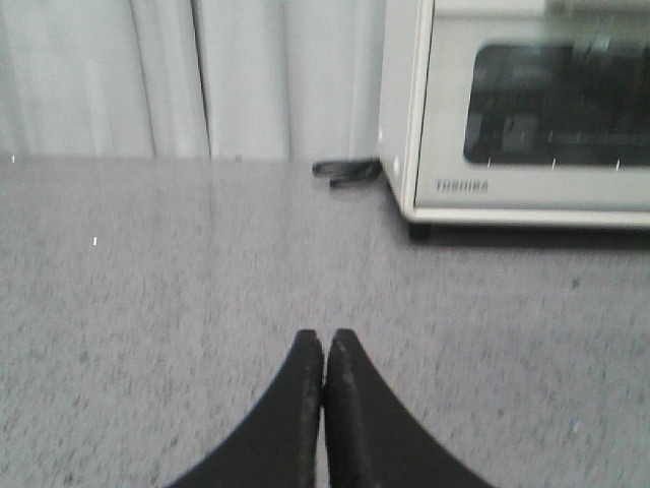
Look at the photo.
Prompt: How deep is the white appliance relative to the fingertips, in the gripper's pointing direction?
Response: Approx. 27.5 cm.

Prompt: Please state the horizontal and vertical adjustment that aligns the gripper's axis with the white appliance.
Response: Right by 11.7 cm / up by 2.0 cm.

